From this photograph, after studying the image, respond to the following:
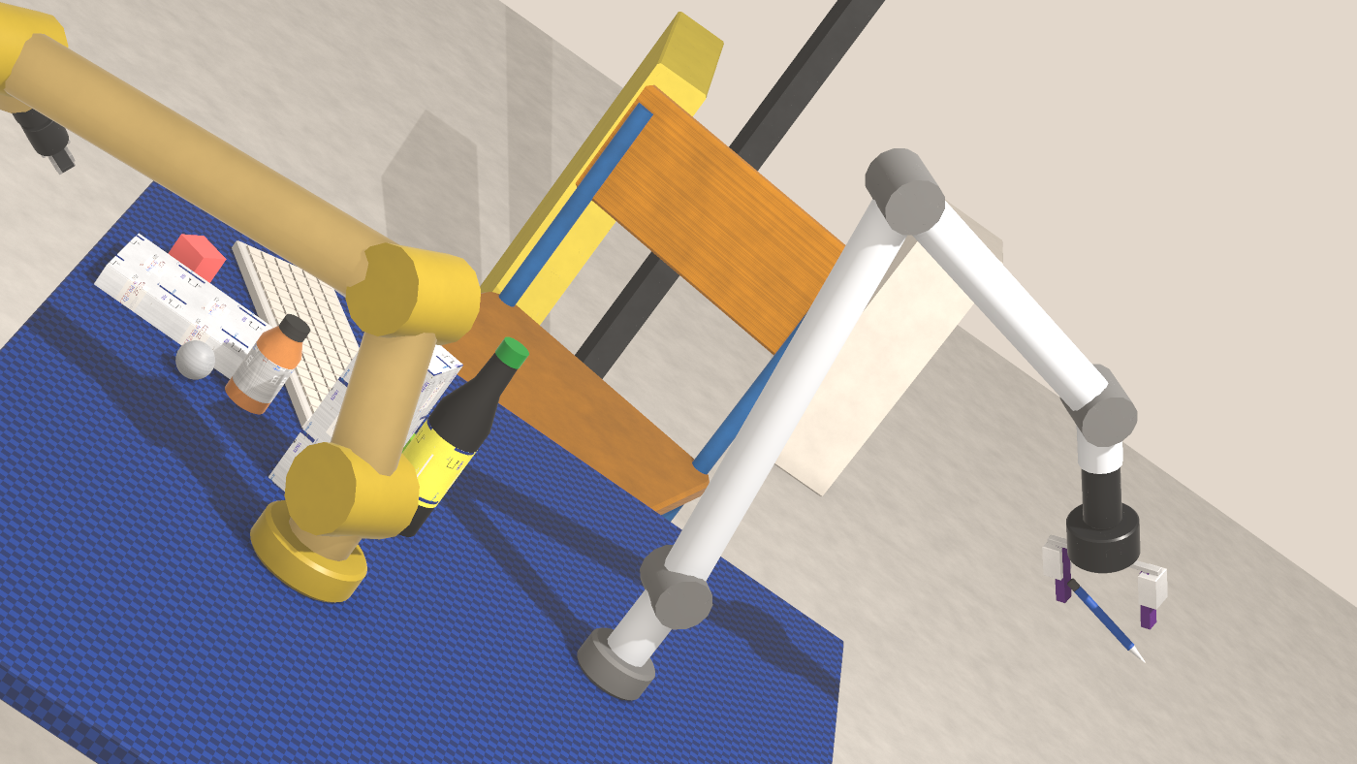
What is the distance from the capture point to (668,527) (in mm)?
3779

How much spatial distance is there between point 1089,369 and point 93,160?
2652 mm

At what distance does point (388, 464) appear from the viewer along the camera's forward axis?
10.054 feet

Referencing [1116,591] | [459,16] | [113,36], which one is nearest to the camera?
[113,36]

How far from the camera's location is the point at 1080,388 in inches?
128.92

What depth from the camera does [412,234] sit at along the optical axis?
615.9cm

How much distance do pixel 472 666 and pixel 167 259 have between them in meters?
0.60

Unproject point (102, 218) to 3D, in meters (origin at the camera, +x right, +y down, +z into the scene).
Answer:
(-0.945, -0.268, 5.321)

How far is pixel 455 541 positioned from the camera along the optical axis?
3.38 metres

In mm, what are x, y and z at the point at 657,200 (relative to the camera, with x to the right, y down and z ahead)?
(-30, -261, 4657)

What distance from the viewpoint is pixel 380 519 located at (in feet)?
10.07

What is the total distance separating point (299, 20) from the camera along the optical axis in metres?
6.78

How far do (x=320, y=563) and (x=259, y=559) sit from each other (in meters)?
0.06

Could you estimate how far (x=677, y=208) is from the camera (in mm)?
4648

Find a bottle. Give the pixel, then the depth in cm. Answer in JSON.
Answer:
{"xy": [268, 366], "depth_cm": 330.9}

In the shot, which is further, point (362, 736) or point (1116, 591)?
point (1116, 591)

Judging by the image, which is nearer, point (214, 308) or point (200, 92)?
point (214, 308)

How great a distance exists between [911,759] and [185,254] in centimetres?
241.1
